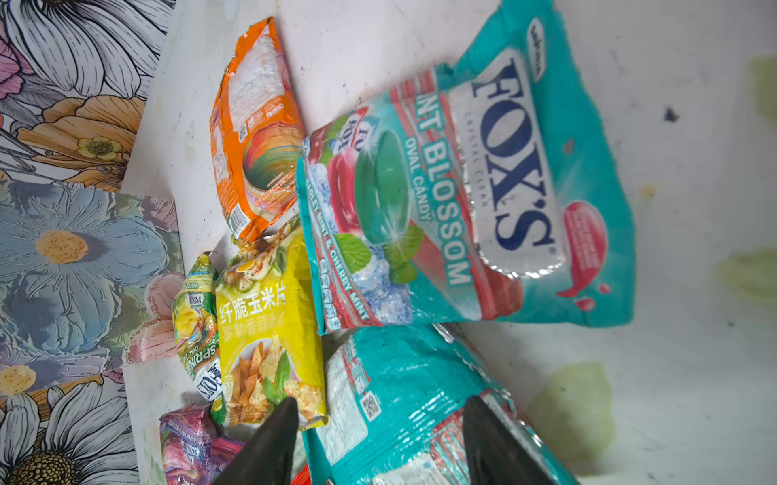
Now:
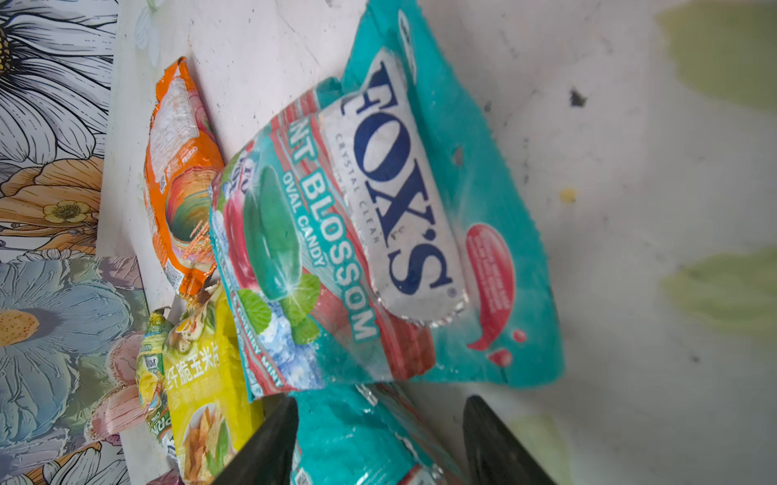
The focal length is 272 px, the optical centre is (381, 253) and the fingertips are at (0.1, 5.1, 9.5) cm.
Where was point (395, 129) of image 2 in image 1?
[520, 116]
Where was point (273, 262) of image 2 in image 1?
[382, 213]
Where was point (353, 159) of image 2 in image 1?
[478, 135]
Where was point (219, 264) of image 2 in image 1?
[308, 212]
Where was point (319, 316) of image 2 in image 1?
[418, 262]
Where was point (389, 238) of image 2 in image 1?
[499, 203]
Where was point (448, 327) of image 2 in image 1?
[540, 279]
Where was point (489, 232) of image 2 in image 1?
[588, 208]
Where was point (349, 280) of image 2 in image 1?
[451, 235]
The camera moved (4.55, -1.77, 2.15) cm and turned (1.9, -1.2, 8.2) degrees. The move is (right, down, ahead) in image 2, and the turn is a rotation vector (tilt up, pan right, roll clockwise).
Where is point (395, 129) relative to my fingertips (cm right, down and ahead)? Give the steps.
Match in image 1: (520, 116)
Lens distortion: small
Without the rotation = (520, 116) rotated by (-1.9, 1.2, -8.2) degrees = (504, 107)
Parallax in x = 504 − 395 = 109 px
Pixels from centre = 504 − 381 = 123 px
Depth = (focal length × move right − pixels from centre × move ahead) / parallax = (272 × 4.55 − 123 × 2.15) / 109 = (1237.6 − 264.45) / 109 = 973.15 / 109 = 8.9 cm
Right of the camera ≈ 0.4 cm
Down from the camera ≈ -3.8 cm
Offset = (right, down, depth) − fingertips = (0.4, -3.8, 8.9) − (0.1, 5.1, 9.5) = (0.3, -8.9, -0.6) cm
Between the fingers? no
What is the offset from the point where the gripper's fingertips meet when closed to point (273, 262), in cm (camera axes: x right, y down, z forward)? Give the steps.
Match in image 1: (382, 213)
Lens distortion: small
Without the rotation = (382, 213) rotated by (-1.9, 1.2, -8.2) degrees = (383, 222)
Parallax in x = 383 − 273 = 110 px
Pixels from centre = 383 − 381 = 2 px
Depth = (focal length × move right − pixels from centre × move ahead) / parallax = (272 × 4.55 − 2 × 2.15) / 110 = (1237.6 − 4.3) / 110 = 1233.3 / 110 = 11.2 cm
Right of the camera = (x − centre x) × depth / focal length = (273 − 381) × 11.2 / 272 = -4.4 cm
Down from the camera = (y − centre y) × depth / focal length = (262 − 253) × 11.2 / 272 = 0.4 cm
Offset = (right, down, depth) − fingertips = (-4.4, 0.4, 11.2) − (0.1, 5.1, 9.5) = (-4.5, -4.7, 1.7) cm
Between the fingers? no
